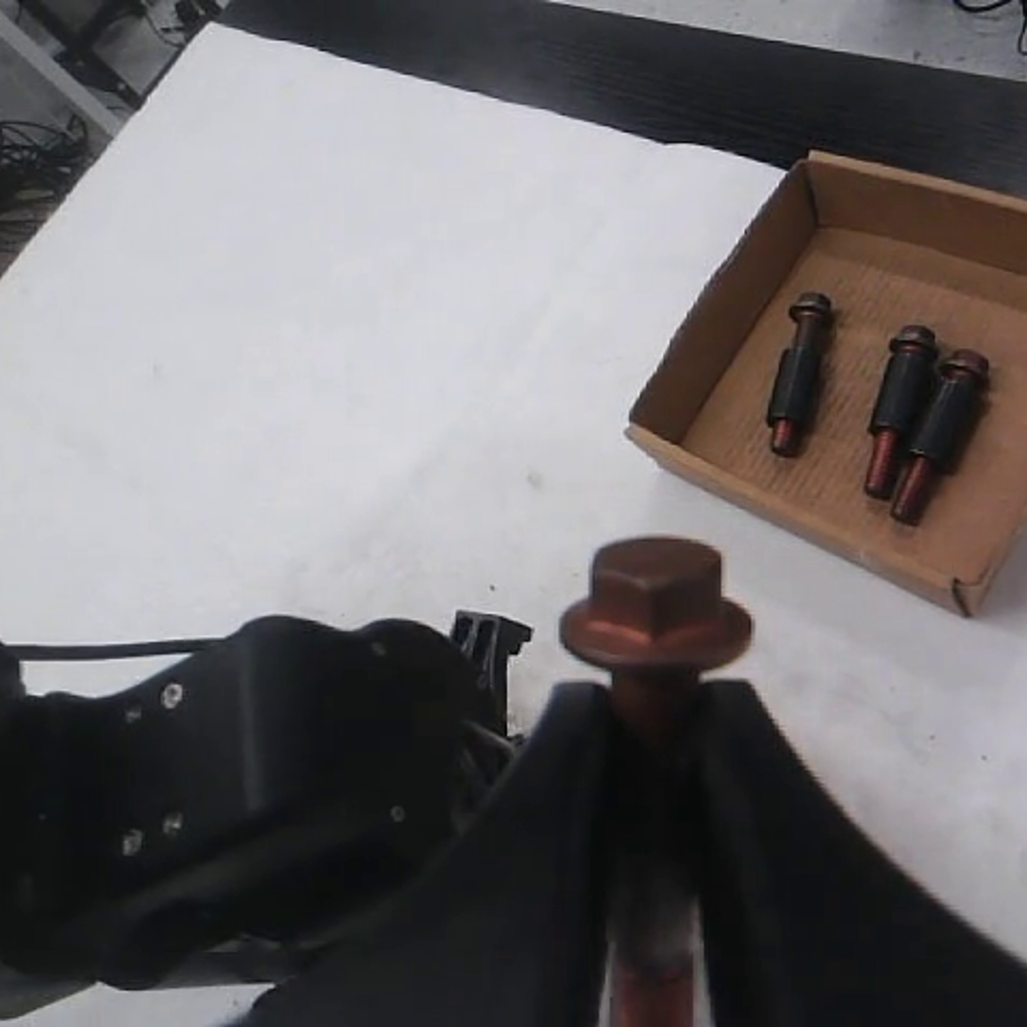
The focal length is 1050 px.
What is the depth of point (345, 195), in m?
0.626
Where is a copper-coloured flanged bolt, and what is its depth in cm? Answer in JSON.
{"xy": [653, 610], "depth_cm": 10.3}
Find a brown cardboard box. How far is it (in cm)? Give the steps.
Location: (1017, 298)
Edge pixels: (792, 531), (986, 191)
Apparent span = √((986 − 792)² + (531 − 191)²) = 391 px
Actual span ≈ 15.7 cm
Depth = focal length × actual span ÷ apparent span = 1050 × 15.7 ÷ 391 = 42.2 cm
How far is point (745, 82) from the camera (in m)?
0.554
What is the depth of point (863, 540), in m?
0.379
